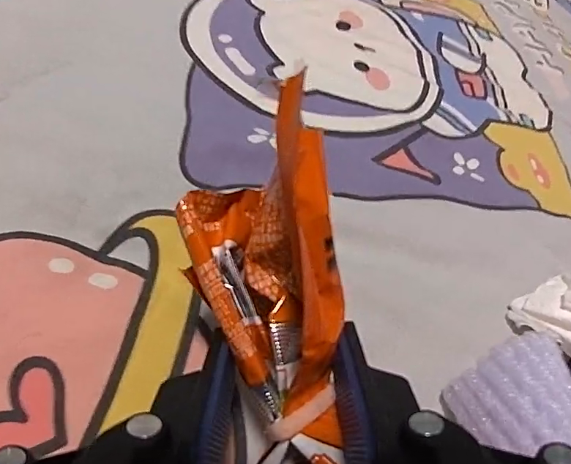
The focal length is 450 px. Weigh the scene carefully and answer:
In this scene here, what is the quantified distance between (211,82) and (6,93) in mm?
109

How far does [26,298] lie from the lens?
144mm

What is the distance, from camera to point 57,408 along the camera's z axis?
12.7 cm

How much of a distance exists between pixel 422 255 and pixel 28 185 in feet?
0.57

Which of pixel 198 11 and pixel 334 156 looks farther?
pixel 198 11

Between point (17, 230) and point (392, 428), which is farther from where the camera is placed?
point (17, 230)

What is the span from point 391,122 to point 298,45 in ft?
0.24

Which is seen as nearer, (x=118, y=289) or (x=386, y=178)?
(x=118, y=289)

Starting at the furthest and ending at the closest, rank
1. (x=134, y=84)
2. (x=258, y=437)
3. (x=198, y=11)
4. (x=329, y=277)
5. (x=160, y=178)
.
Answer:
(x=198, y=11), (x=134, y=84), (x=160, y=178), (x=258, y=437), (x=329, y=277)

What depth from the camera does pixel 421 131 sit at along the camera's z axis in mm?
240

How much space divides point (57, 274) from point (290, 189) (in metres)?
0.10

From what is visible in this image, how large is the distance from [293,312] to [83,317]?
0.270ft

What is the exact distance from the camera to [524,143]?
26.3 centimetres

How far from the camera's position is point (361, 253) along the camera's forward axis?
18.8 cm

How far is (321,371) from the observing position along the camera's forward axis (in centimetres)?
10.8

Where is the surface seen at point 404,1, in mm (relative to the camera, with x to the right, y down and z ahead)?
(96, -184, 318)

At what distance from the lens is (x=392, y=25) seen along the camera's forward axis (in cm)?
29.4

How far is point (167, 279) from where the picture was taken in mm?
162

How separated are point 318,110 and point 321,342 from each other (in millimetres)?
152

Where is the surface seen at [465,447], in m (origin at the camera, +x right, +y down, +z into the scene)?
(0.033, 0.040, 0.071)

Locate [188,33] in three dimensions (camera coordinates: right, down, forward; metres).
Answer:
(-0.056, -0.116, 0.239)

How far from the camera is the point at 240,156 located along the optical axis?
200 mm

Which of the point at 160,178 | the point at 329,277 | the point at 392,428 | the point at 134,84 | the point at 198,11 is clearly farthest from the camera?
the point at 198,11
